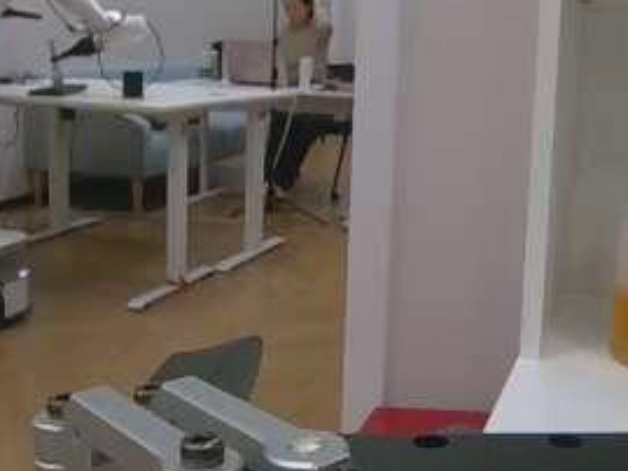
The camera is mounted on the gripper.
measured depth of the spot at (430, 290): 1.1 m
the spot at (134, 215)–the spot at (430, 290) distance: 4.1 m
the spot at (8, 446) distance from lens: 2.4 m
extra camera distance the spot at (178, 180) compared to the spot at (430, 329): 2.4 m
